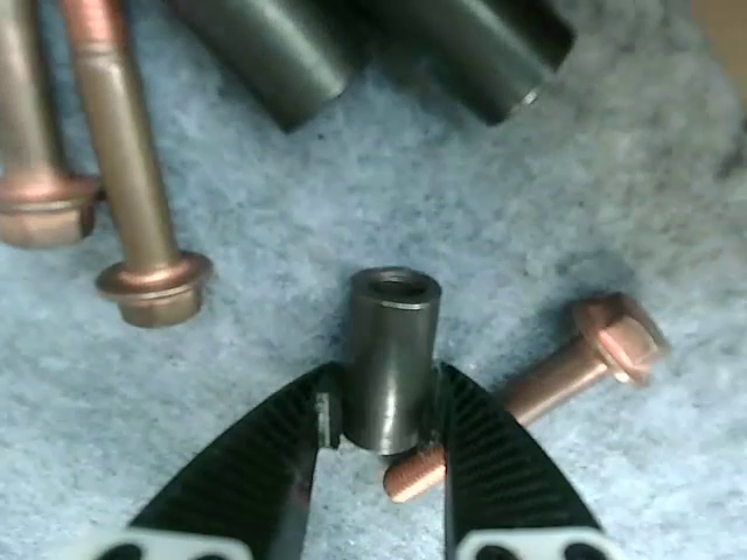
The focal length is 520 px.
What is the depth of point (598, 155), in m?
0.094
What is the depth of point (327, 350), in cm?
11.8
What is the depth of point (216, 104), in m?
0.091
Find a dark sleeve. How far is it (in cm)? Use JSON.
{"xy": [392, 322], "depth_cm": 9.7}
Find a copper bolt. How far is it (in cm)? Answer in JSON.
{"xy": [572, 364], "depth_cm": 10.3}
